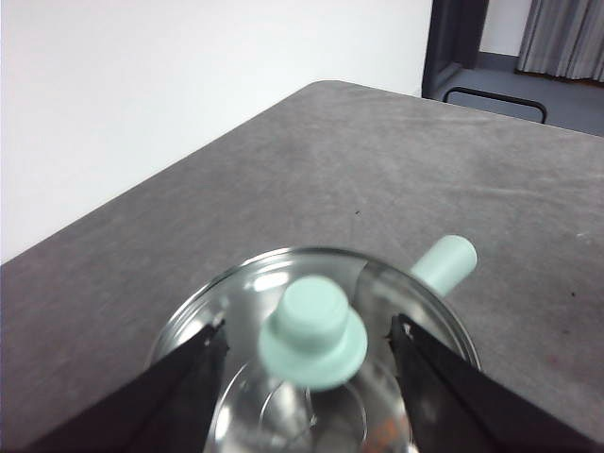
vertical error from the gripper's centerline to the mint-green knob near column 313, row 339, wrist view (centimetres; count up as positive):
-3.8
alignment offset from the gripper's centerline to the lid near column 265, row 412 (centimetres; use signs: + is right and up):
-2.6, -11.4
sideways alignment to the mint-green knob near column 313, row 339 (centimetres; use signs: + is right):
+0.1
gripper advance needed to reach the mint-green knob near column 313, row 339 (centimetres):
4.9
the lid near column 265, row 412 approach depth from the gripper tips (centimetres):
8.7
